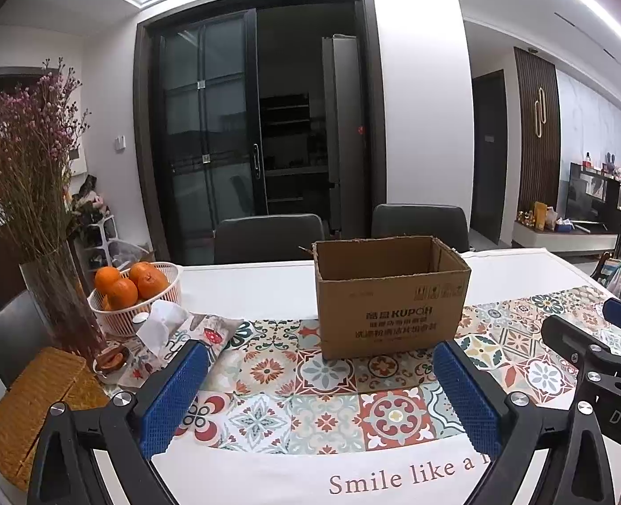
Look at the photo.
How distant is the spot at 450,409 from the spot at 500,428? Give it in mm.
314 mm
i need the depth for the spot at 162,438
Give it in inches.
2.6 in
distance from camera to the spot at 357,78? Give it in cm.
145.1 cm
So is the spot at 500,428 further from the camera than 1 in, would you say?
yes
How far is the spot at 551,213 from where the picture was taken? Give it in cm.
190.6 cm
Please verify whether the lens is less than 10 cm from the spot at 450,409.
no
